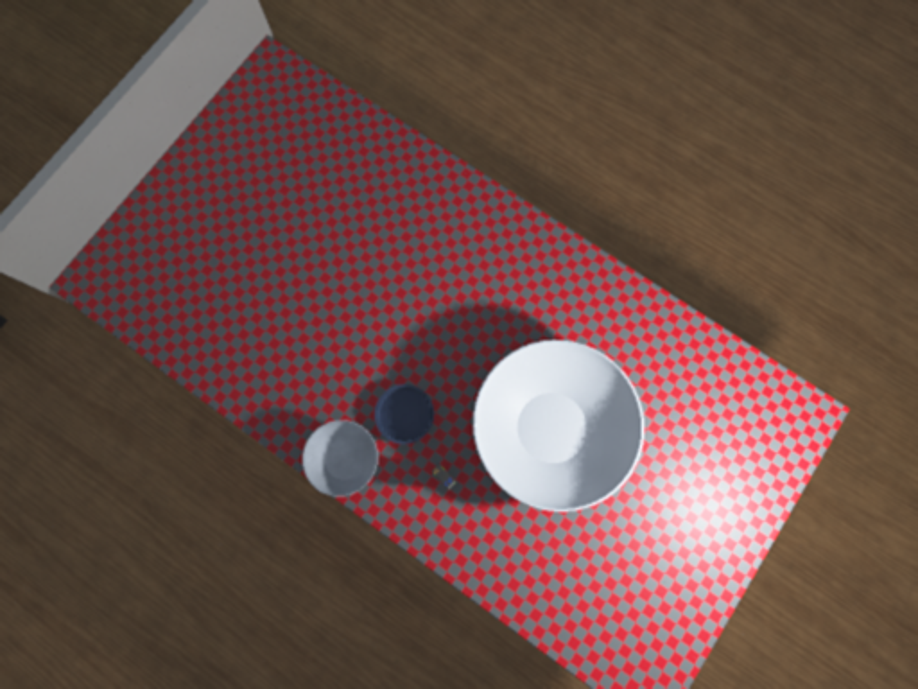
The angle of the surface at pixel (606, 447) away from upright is 50 degrees.
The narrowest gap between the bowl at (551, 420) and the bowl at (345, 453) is 6.0 inches.
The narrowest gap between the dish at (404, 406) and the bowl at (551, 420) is 3.2 inches.
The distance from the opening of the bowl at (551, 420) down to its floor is 2.9 inches.
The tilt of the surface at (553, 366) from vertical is 48 degrees.
